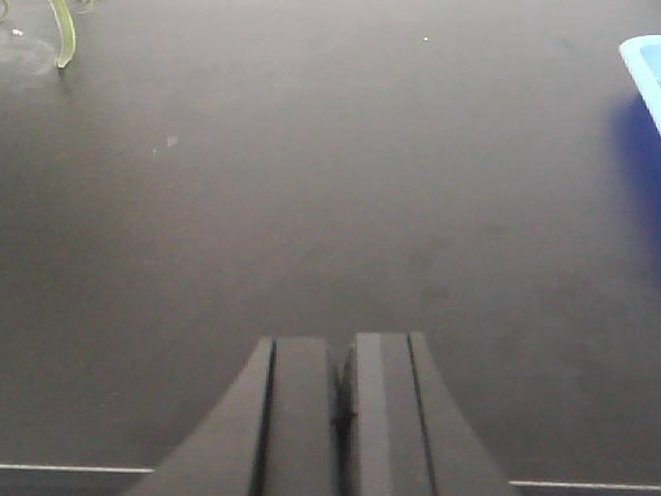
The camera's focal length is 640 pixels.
The point at x=304, y=409 or the point at x=69, y=279, farther from camera?
point at x=69, y=279
The point at x=161, y=373 or the point at x=572, y=201, farther from camera?
point at x=572, y=201
The point at x=499, y=388 or the point at x=404, y=352, farther from camera?
point at x=499, y=388
Distance of the point at x=236, y=107 from the lens? [mm] Leave out the unit.
479
Find the distance between the point at x=404, y=352 and the point at x=304, y=409. [mm] Leave out the unit.
20
What distance is there between the point at x=69, y=279 and the point at x=161, y=373? [mm] Leave out the unit.
86
